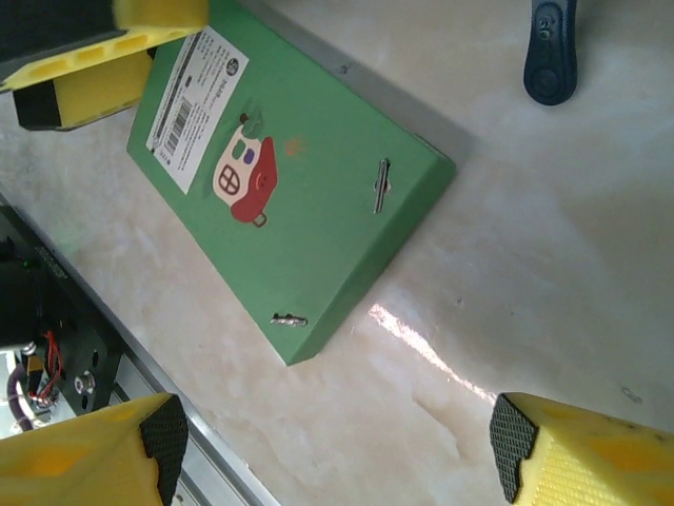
Checking: how far is pixel column 244, row 39 from my camera right now? [meters] Number only.
Answer:
0.162
please estimate depth for pixel column 286, row 344
[meters] Number only.
Answer:
0.154
Which is closest to the camera between pixel column 418, row 410 and pixel column 171, row 477?
Answer:
pixel column 171, row 477
does the green book at column 284, row 200 sit closer to the lens than pixel column 581, row 306 does
Answer:
No
Can you tell how far pixel column 402, row 363 is from the camera? [meters] Number only.
Answer:
0.146
Distance between the green book at column 284, row 200 and pixel column 349, row 131 please
[meters] Number only.
Answer:
0.035
how far apart pixel column 402, row 363 and pixel column 581, row 306
[meters] Number only.
Answer:
0.060
